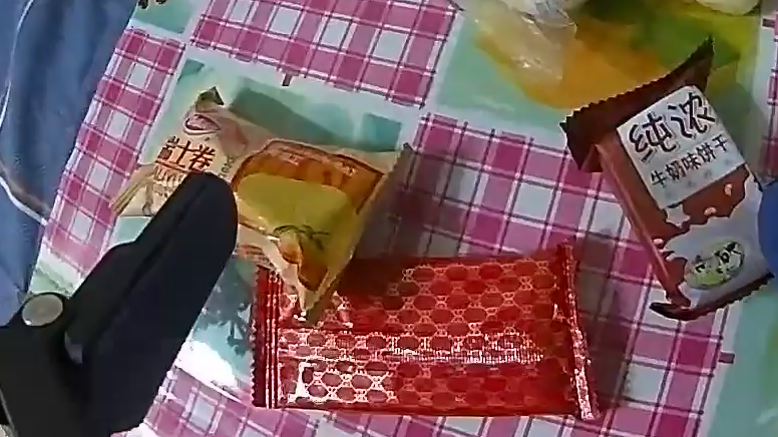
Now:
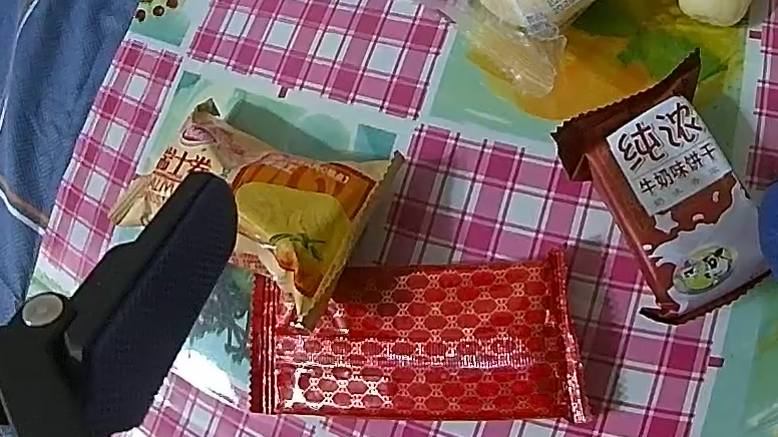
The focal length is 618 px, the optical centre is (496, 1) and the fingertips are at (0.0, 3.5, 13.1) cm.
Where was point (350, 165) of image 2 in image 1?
[356, 157]
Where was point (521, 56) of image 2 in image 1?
[530, 43]
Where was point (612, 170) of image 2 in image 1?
[622, 162]
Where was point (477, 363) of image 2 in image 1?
[484, 358]
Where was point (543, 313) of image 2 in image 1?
[551, 307]
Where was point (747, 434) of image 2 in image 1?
[757, 431]
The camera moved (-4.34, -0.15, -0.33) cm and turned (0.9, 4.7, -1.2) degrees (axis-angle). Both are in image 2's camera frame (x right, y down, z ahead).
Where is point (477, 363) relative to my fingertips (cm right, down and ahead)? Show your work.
In image 1: (484, 358)
Lens distortion: too large to triangulate
Depth ≈ 17.3 cm
Right of the camera ≈ -0.6 cm
Down from the camera ≈ 11.6 cm
Offset = (right, down, depth) - fingertips = (-0.6, 11.6, 17.3) - (0.0, 3.5, 13.1) = (-0.6, 8.1, 4.2) cm
Between the fingers? no
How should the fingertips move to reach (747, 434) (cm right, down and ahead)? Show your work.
In image 1: (757, 431)
Lens distortion: too large to triangulate
Depth ≈ 15.2 cm
Right of the camera ≈ 8.2 cm
Down from the camera ≈ 14.1 cm
Offset = (right, down, depth) - fingertips = (8.2, 14.1, 15.2) - (0.0, 3.5, 13.1) = (8.2, 10.6, 2.1) cm
Between the fingers? no
